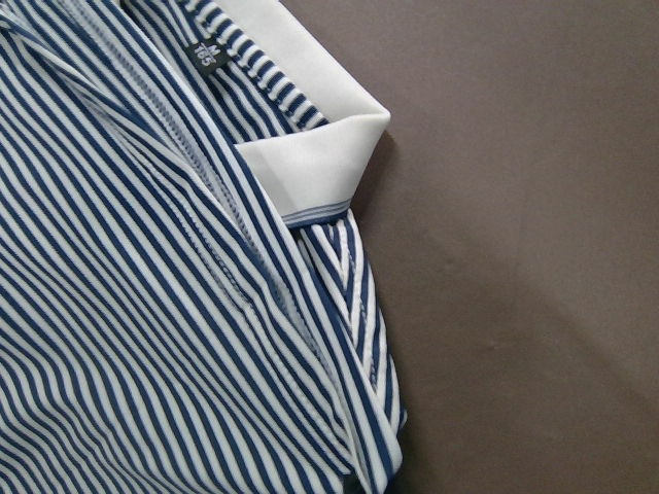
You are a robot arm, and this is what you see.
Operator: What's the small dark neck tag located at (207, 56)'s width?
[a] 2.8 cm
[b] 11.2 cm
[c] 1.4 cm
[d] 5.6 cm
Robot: [c] 1.4 cm
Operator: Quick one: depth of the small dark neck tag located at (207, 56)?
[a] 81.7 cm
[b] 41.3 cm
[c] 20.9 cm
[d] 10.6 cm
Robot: [c] 20.9 cm
